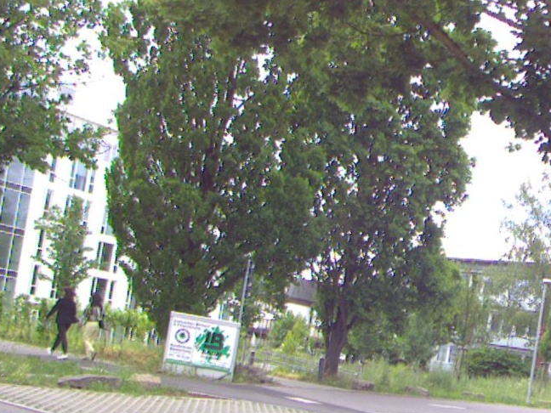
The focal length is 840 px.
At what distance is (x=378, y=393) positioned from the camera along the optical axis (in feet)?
82.4

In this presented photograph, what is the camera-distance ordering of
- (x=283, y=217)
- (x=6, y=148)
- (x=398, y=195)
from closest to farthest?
(x=6, y=148) < (x=283, y=217) < (x=398, y=195)

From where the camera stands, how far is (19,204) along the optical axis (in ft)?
253

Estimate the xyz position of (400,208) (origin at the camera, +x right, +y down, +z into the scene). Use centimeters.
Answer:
(383, 1, 2579)

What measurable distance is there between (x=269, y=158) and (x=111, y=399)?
384 inches

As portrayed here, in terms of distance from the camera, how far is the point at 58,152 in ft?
66.4

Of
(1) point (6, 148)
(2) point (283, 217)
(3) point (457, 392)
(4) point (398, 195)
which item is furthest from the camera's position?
(3) point (457, 392)

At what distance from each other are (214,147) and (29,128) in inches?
209

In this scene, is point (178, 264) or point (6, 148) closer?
point (6, 148)

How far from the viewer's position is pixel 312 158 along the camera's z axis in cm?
2406

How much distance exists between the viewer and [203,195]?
22469 mm

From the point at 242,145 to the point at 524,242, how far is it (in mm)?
33394

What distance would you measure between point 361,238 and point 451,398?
6.19 metres

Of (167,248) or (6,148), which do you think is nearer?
(6,148)

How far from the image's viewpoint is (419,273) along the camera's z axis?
88.3 ft

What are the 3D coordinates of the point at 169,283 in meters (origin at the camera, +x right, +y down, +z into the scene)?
(-2.76, 2.01, 23.34)

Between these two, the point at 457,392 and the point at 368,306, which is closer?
the point at 368,306

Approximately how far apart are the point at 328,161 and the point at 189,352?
25.5 ft

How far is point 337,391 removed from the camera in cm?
2389

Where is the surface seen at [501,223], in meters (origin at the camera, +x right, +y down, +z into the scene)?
(15.56, 0.93, 57.04)

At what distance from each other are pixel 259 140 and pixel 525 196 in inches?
1436

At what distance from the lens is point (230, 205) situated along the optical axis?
903 inches

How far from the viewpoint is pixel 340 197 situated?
31.4 m
